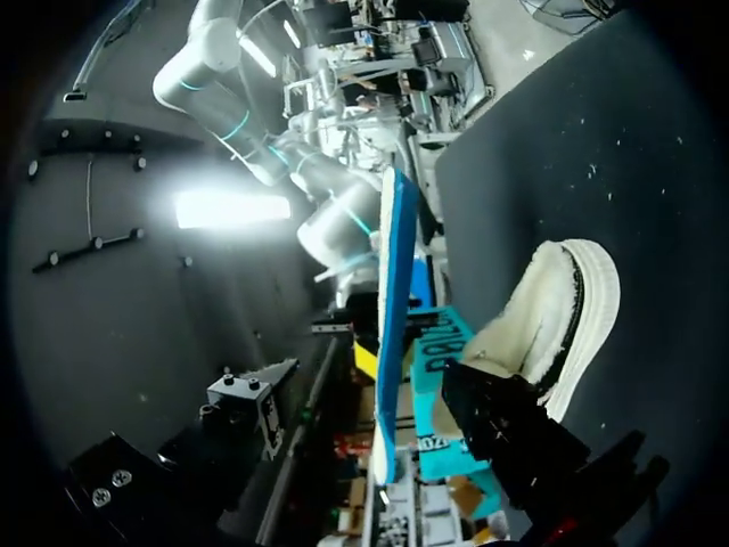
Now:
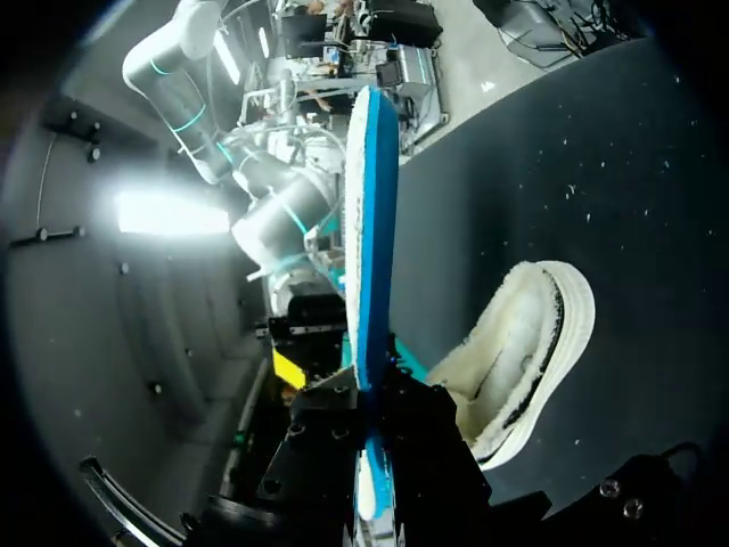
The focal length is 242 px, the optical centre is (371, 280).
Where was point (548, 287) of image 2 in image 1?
[567, 265]
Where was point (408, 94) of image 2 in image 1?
[449, 69]
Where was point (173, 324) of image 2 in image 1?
[241, 309]
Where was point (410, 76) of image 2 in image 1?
[448, 52]
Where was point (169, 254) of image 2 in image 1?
[232, 244]
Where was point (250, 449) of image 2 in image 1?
[316, 425]
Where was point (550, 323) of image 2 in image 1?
[569, 300]
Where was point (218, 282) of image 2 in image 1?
[283, 265]
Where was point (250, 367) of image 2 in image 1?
[319, 346]
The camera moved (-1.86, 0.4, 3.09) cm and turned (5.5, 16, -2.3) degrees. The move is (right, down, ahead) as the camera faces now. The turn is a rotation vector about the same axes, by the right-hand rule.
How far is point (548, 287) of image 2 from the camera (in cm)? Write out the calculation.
Same point in image 1: (567, 265)
Lens distortion: too large to triangulate
Depth ≈ 12.0 cm
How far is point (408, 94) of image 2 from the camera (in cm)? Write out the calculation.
Same point in image 1: (449, 69)
Lens distortion: too large to triangulate
Depth ≈ 144.0 cm
